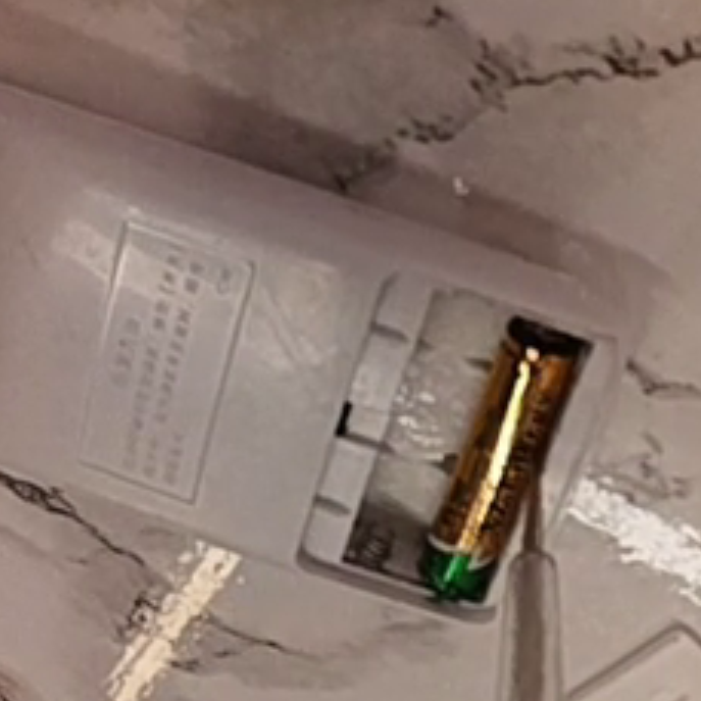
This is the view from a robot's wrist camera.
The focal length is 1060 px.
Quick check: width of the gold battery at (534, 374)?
Just about 1.1 cm.
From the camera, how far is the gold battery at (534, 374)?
Roughly 13.8 cm from the viewpoint.
